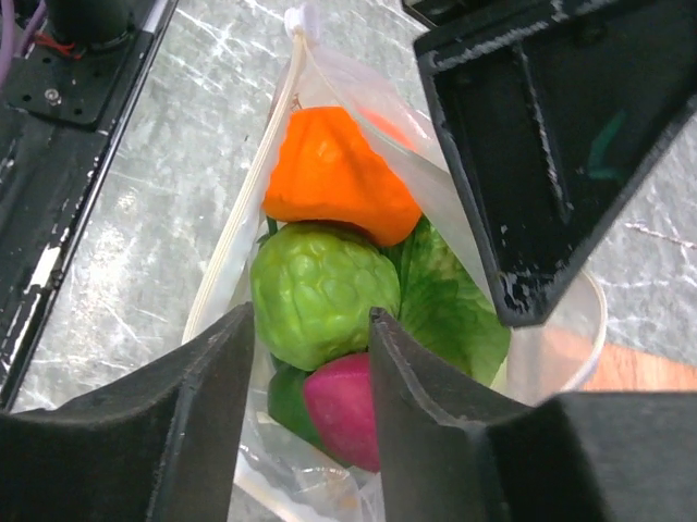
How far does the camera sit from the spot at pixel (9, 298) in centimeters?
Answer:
31.7 centimetres
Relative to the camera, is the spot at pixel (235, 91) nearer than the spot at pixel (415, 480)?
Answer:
no
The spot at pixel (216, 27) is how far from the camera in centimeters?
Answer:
44.4 centimetres
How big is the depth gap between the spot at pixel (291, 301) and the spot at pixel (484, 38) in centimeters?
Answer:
7.5 centimetres
